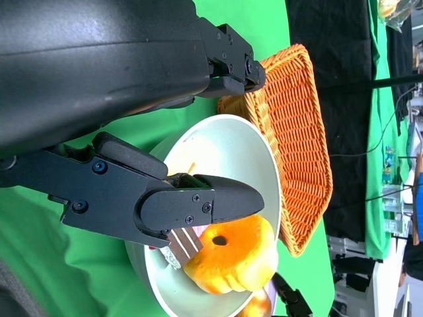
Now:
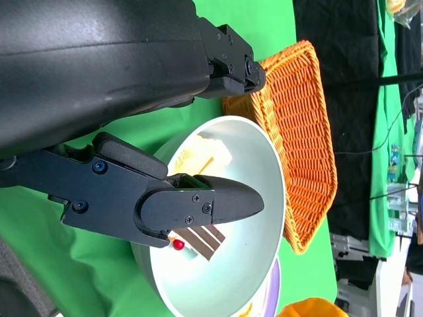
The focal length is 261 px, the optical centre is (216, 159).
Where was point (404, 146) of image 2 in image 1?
[398, 148]
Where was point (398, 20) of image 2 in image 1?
[389, 24]
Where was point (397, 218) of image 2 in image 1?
[393, 219]
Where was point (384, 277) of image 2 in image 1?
[381, 278]
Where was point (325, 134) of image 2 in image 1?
[320, 136]
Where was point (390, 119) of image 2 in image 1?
[384, 121]
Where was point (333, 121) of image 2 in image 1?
[327, 123]
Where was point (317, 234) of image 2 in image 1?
[313, 237]
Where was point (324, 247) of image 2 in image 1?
[320, 251]
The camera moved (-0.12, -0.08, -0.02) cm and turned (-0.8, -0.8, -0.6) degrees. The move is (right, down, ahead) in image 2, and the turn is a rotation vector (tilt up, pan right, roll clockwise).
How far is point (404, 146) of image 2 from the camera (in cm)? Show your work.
In image 1: (398, 148)
Lens distortion: small
Without the rotation = (398, 148) rotated by (0.8, 0.8, 0.6) degrees = (404, 146)
Parallax in x = 404 - 404 = 0 px, too small to triangulate
Estimated depth ~ 103.7 cm
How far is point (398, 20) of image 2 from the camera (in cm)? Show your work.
In image 1: (389, 24)
Lens distortion: small
Without the rotation = (389, 24) rotated by (0.8, 0.8, 0.6) degrees = (397, 20)
Parallax in x = 397 - 398 = -1 px, too small to triangulate
Estimated depth ~ 80.5 cm
